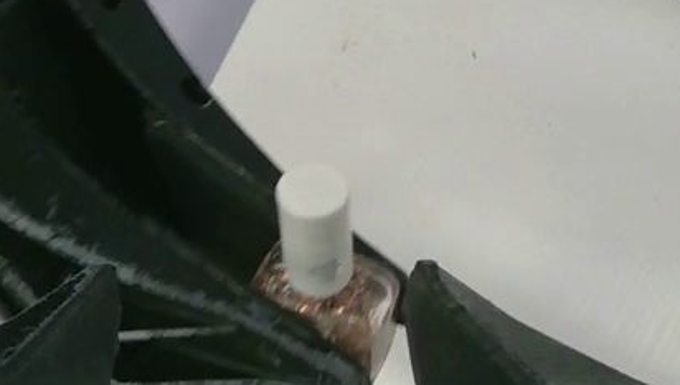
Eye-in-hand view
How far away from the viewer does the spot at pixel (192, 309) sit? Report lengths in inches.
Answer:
About 6.6 inches.
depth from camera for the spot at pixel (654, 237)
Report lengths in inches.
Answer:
About 16.3 inches.
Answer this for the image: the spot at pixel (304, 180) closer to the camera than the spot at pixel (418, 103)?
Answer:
Yes.
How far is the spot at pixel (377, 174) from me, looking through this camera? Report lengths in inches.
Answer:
About 21.8 inches.
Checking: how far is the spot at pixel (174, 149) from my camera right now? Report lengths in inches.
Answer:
About 7.1 inches.
